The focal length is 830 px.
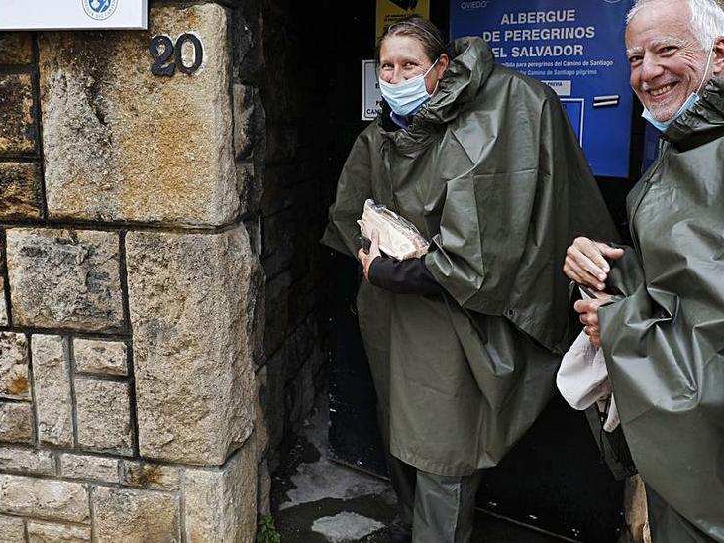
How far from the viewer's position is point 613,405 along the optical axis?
6.66 ft

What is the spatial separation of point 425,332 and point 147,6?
130cm

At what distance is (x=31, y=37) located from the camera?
8.78 feet

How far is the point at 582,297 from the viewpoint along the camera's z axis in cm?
221

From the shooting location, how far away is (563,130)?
2529 mm

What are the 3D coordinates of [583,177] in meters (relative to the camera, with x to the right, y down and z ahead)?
(0.70, -0.30, 2.58)

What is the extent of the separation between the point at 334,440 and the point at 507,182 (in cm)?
184

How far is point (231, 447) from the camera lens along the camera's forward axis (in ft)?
9.44

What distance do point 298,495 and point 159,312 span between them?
1.25 meters

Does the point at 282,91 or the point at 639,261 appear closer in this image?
the point at 639,261

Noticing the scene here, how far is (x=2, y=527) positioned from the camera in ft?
9.89

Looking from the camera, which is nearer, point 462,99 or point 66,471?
point 462,99

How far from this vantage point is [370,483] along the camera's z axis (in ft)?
12.1

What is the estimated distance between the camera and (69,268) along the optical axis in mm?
2763

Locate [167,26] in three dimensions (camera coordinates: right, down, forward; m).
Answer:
(-0.57, -0.73, 2.55)

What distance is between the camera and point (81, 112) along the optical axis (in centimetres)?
267

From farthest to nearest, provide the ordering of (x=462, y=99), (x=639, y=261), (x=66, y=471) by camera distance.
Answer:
(x=66, y=471), (x=462, y=99), (x=639, y=261)

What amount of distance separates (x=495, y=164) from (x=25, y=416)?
1777 mm

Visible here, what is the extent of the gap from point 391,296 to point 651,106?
116 centimetres

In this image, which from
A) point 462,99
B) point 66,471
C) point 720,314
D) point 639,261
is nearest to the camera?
point 720,314

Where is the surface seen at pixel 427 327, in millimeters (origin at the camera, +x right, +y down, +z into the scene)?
(212, 179, 2666)

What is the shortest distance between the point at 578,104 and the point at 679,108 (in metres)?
1.03

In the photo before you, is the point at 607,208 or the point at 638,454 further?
the point at 607,208
